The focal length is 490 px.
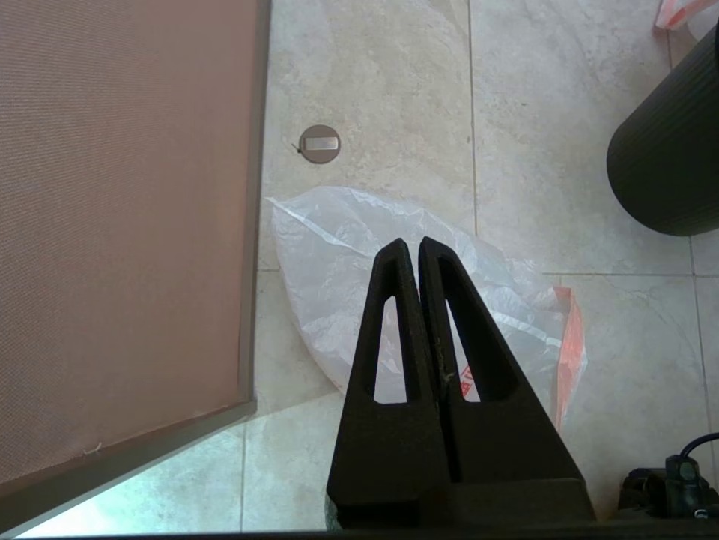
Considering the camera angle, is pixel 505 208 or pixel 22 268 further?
pixel 505 208

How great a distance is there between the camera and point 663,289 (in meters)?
0.667

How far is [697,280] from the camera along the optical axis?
2.196 ft

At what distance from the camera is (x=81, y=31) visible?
30.4cm

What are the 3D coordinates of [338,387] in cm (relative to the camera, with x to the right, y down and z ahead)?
(-2.6, 14.0, 58.5)

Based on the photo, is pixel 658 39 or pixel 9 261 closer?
pixel 9 261

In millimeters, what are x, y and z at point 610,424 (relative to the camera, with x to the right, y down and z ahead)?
(332, 205, 635)

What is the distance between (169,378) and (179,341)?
0.033 m

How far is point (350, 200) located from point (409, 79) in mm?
296

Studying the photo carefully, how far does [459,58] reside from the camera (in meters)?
0.746

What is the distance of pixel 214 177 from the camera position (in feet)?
1.663

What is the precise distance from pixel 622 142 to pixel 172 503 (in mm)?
752

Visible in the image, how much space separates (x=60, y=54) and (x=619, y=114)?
2.384 ft

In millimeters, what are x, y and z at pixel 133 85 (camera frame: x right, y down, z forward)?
(-161, -132, 355)

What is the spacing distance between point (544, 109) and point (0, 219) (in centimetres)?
70.0

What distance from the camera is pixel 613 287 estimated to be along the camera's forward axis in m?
0.668

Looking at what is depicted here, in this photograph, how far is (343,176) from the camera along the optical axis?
70.0 centimetres

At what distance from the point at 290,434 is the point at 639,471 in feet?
1.423

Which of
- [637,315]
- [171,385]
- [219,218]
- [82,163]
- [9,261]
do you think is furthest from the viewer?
[637,315]

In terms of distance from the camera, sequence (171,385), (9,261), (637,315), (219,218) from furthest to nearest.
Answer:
(637,315) → (219,218) → (171,385) → (9,261)

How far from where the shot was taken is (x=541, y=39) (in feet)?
2.478

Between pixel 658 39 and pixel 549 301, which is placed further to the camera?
pixel 658 39

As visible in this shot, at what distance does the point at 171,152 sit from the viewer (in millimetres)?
408
